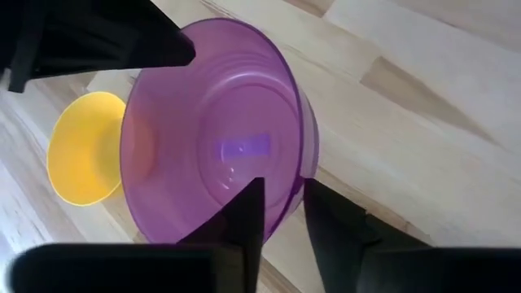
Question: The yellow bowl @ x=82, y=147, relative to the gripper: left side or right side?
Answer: Left

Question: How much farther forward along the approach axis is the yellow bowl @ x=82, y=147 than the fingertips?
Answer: Roughly 20 cm

